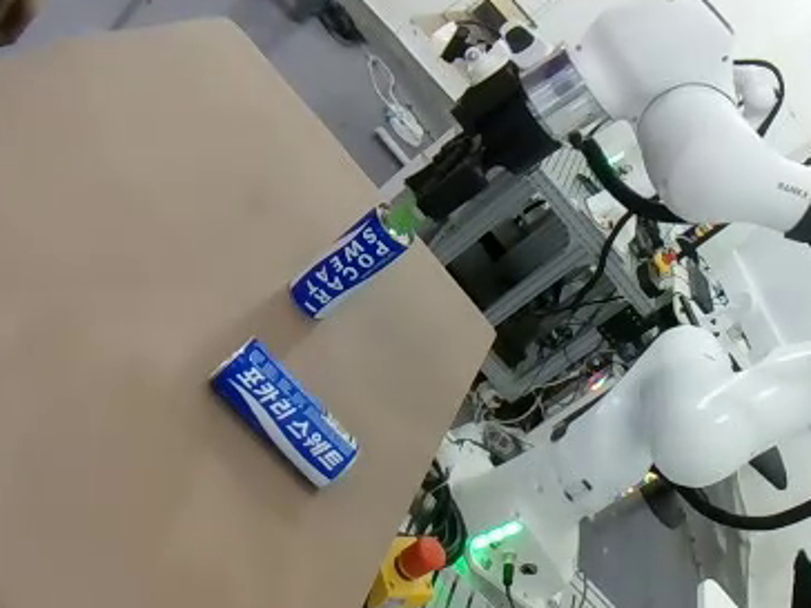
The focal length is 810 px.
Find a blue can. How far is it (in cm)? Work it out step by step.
Location: (252, 379)
Edges: (229, 359), (344, 473)
Apparent span = √((344 − 229)² + (473 − 359)²) = 162 px
Real span ≈ 13.3 cm
Depth = focal length × real span ÷ apparent span = 810 × 13.3 ÷ 162 = 66.5 cm
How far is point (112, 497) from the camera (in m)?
0.497
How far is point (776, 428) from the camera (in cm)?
84.8
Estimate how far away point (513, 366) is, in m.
3.014
